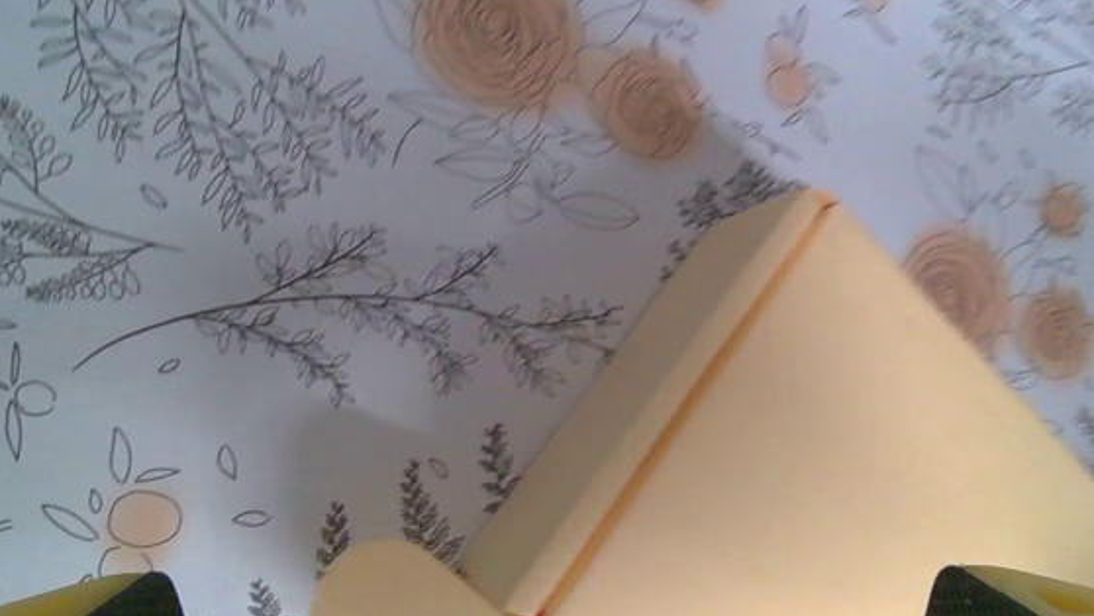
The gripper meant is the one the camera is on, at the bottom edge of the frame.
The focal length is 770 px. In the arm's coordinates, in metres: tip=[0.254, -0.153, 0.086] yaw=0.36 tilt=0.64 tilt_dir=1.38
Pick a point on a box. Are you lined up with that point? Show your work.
Box: pixel (844, 503)
Where the gripper would land if it went straight down: (423, 516)
Error right in the image: about 0.078 m
Error up in the image: about 0.003 m
Image right, in the arm's axes = (cos(yaw), sin(yaw)) = (cos(0.36), sin(0.36)) = (0.936, 0.352)
Image up, in the arm's axes = (-sin(yaw), cos(yaw)) = (-0.352, 0.936)
Move = error right * image right + error up * image up = 0.078 * (0.936, 0.352) + 0.003 * (-0.352, 0.936) = (0.072, 0.030) m
Goal = tip + move = (0.254, -0.153) + (0.072, 0.030) = (0.326, -0.123) m
Distance to move = sqrt(0.072^2 + 0.030^2) = 0.078 m
Lined up (within 0.02 m)? 0.078 >= 0.02, so no
